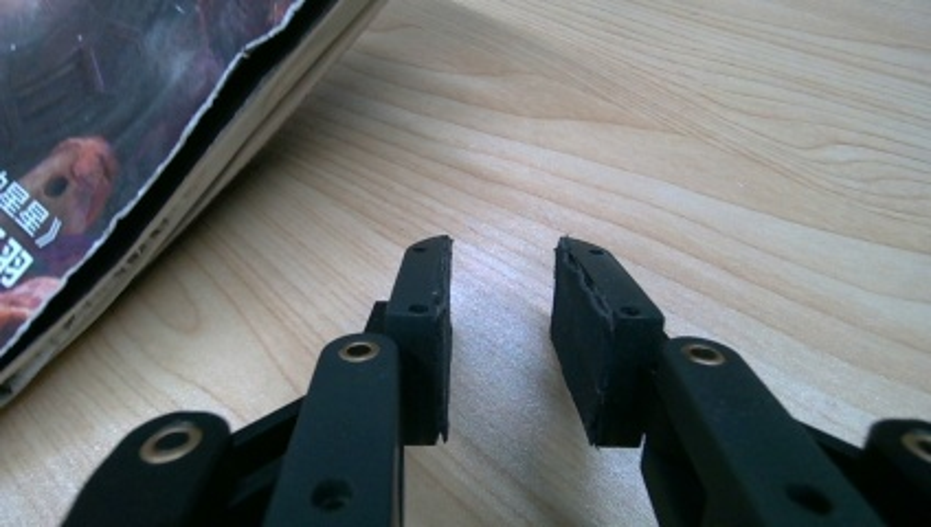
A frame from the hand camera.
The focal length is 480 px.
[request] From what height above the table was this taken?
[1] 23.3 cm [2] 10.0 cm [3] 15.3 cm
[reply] [2] 10.0 cm
